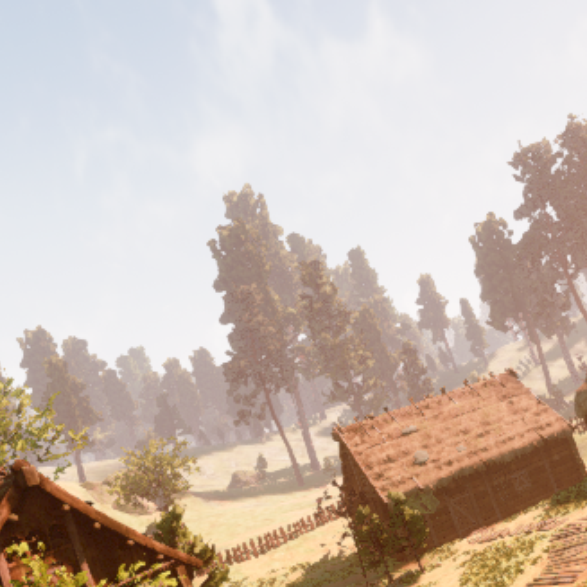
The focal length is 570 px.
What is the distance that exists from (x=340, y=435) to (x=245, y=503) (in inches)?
1669

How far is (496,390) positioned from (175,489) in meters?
31.7

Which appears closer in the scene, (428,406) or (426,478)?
(426,478)

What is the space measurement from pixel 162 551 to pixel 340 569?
15.7m

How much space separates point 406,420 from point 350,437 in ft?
11.5

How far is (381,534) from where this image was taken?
77.9 ft

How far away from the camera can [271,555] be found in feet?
124

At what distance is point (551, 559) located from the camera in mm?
15527

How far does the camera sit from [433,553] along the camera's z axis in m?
26.0

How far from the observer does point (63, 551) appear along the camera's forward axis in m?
17.5

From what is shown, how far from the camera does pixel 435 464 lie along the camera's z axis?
95.9 ft

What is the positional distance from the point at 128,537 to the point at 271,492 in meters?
62.0

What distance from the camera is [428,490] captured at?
28117 mm

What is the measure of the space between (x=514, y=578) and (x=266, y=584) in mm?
21842

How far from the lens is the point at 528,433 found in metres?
30.5

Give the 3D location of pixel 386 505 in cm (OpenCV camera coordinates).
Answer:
(468, 1075, 2742)

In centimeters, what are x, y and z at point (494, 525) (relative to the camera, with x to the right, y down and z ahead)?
(1055, 1218, 2744)

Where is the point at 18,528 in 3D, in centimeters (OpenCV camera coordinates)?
(-773, 685, 1710)

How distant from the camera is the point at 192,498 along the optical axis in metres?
71.7
